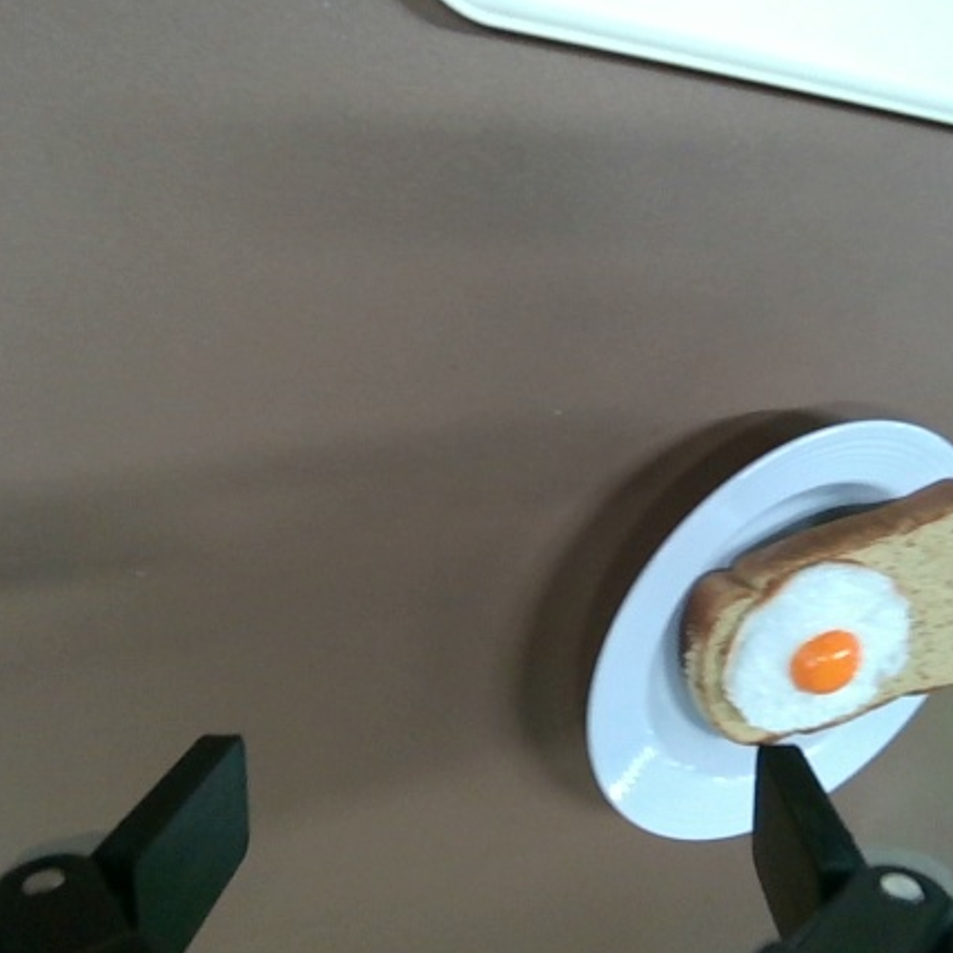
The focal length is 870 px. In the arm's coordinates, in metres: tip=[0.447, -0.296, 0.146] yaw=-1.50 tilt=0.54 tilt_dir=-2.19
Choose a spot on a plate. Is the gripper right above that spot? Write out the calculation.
Plate: at (671, 775)
Spot straight below the gripper: (331, 482)
Gap right in the picture ≈ 0.129 m
Gap up in the picture ≈ -0.168 m
Picture right, in the arm's axes = (cos(yaw), sin(yaw)) = (cos(-1.50), sin(-1.50)) = (0.071, -0.997)
Picture up, in the arm's axes = (-sin(yaw), cos(yaw)) = (0.997, 0.071)
Move = gap right × picture right + gap up × picture up = 0.129 × (0.071, -0.997) + (-0.168) × (0.997, 0.071) = (-0.158, -0.141) m
Target = tip + move = (0.447, -0.296) + (-0.158, -0.141) = (0.289, -0.437) m
Length of the move = √((-0.158)² + (-0.141)²) = 0.212 m
Lined up (within 0.02 m)? 0.212 ≥ 0.02, so no
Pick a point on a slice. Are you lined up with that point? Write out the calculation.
Slice: at (840, 620)
Spot straight below the gripper: (331, 482)
Gap right in the picture ≈ 0.201 m
Gap up in the picture ≈ -0.093 m
Picture right, in the arm's axes = (cos(yaw), sin(yaw)) = (cos(-1.50), sin(-1.50)) = (0.071, -0.997)
Picture up, in the arm's axes = (-sin(yaw), cos(yaw)) = (0.997, 0.071)
Move = gap right × picture right + gap up × picture up = 0.201 × (0.071, -0.997) + (-0.093) × (0.997, 0.071) = (-0.078, -0.207) m
Target = tip + move = (0.447, -0.296) + (-0.078, -0.207) = (0.369, -0.503) m
Length of the move = √((-0.078)² + (-0.207)²) = 0.221 m
Lined up (within 0.02 m)? 0.221 ≥ 0.02, so no
